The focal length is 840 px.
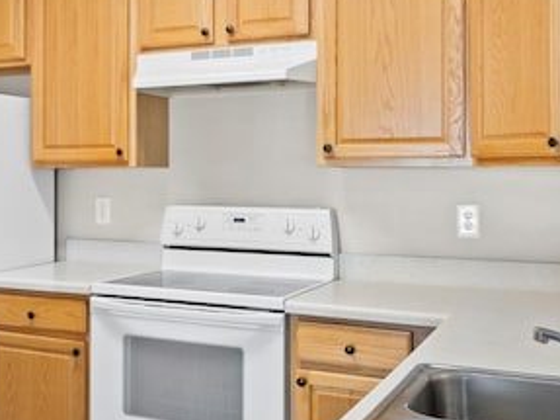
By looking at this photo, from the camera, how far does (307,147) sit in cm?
317

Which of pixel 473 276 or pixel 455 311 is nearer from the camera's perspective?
pixel 455 311

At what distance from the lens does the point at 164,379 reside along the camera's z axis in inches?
109

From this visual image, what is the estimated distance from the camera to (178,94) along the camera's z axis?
3271 mm

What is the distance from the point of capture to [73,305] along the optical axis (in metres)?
2.90

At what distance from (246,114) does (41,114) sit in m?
0.82

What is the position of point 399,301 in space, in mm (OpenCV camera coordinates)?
(352, 275, 2640)

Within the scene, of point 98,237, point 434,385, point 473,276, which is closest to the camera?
point 434,385

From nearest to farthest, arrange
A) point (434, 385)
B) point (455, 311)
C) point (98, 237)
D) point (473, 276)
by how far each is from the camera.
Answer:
point (434, 385) → point (455, 311) → point (473, 276) → point (98, 237)

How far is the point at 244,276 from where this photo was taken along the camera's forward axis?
3146 millimetres

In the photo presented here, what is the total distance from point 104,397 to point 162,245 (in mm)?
691

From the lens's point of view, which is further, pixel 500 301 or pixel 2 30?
pixel 2 30

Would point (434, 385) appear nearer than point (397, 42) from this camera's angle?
Yes

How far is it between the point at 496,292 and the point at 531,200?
0.33m

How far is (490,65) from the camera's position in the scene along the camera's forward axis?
8.33 feet

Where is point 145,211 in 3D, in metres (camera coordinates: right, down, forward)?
(-0.56, 0.01, 3.44)

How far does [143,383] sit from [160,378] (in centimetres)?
7

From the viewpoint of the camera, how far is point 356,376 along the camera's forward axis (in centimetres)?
255

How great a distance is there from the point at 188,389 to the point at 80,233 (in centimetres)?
108

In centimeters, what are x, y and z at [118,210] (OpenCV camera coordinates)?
(-68, 0, 348)

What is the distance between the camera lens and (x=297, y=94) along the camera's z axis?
3172 mm

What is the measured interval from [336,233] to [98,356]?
965 millimetres

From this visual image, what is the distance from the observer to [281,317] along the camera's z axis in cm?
261
